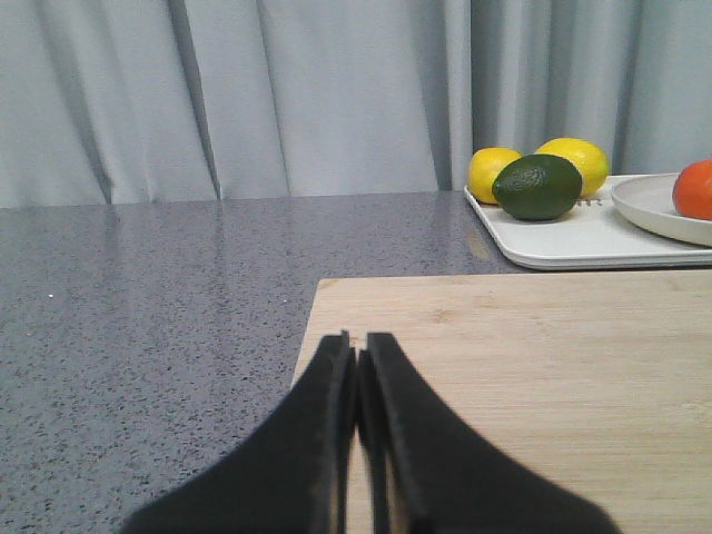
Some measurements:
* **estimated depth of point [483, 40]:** 66 cm.
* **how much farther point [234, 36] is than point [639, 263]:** 20 cm.
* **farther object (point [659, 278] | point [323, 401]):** Point [659, 278].
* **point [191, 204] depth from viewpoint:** 69 cm.
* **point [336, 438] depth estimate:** 8 cm.
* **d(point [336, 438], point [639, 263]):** 40 cm.
